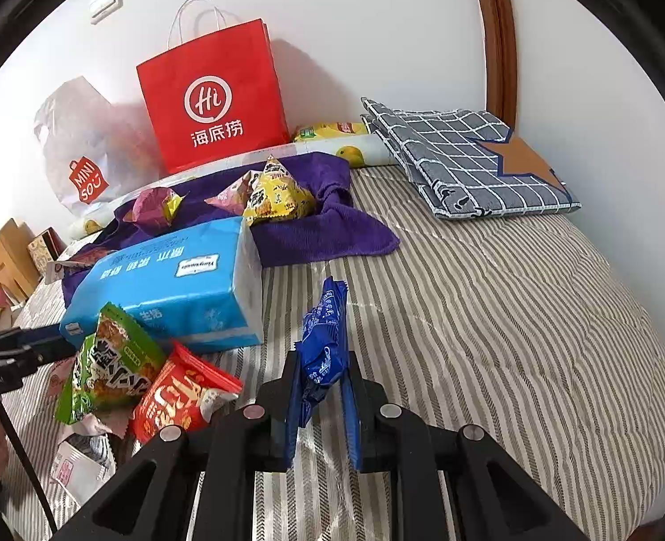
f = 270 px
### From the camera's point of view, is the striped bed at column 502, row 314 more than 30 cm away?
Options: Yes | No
No

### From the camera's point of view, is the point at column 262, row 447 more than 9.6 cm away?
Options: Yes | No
No

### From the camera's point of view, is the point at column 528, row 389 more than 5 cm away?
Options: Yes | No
Yes

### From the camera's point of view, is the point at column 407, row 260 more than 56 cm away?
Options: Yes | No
No

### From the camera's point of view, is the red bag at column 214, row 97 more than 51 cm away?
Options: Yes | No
No

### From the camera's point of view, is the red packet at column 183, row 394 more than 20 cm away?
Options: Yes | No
No

